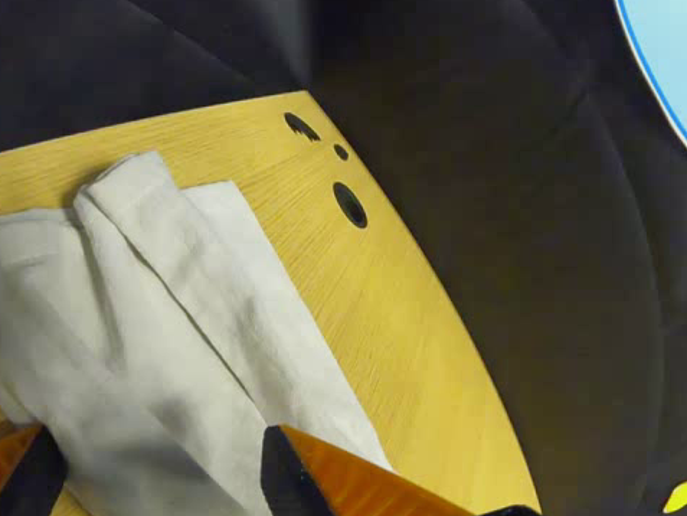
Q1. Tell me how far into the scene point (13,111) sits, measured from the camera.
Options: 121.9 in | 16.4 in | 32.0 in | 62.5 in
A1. 16.4 in

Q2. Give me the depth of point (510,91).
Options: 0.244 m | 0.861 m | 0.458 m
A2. 0.458 m

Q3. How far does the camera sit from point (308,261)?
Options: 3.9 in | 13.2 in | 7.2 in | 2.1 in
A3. 13.2 in

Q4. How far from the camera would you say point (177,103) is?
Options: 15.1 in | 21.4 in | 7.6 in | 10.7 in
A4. 21.4 in

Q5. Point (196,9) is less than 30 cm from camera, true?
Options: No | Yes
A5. No

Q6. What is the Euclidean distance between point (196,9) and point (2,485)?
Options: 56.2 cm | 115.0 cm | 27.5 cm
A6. 56.2 cm

